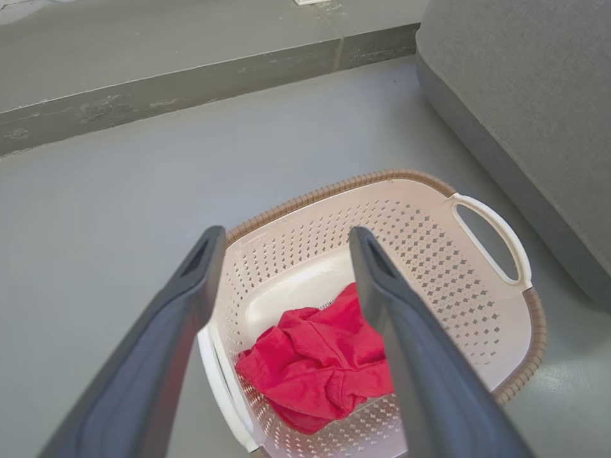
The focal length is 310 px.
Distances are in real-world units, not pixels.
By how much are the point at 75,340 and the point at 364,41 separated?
67.5cm

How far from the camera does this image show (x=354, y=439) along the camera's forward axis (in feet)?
0.957

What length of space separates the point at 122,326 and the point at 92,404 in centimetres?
37.8

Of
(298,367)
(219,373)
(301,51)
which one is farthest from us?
(301,51)

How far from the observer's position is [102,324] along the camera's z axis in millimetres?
365

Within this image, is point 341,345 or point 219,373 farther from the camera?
point 341,345

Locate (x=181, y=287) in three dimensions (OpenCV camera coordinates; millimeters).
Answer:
(-33, 16, 81)

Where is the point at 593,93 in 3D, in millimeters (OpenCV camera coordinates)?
(295, -139, 325)

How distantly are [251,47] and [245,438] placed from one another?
1.809 ft

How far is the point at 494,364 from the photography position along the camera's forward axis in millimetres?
303

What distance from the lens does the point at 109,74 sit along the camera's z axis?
1.463 ft

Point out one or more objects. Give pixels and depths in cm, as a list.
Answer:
- basket (430,254): 39.7 cm
- dark raised step (124,107): 47.3 cm
- red garment (323,369): 28.4 cm

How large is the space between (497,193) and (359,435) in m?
0.440

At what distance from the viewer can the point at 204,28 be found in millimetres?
526

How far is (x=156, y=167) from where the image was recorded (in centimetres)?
47.2

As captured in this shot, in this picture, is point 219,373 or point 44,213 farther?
point 44,213

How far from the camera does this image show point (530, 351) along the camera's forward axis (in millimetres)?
286

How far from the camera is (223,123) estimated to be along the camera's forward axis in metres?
0.529
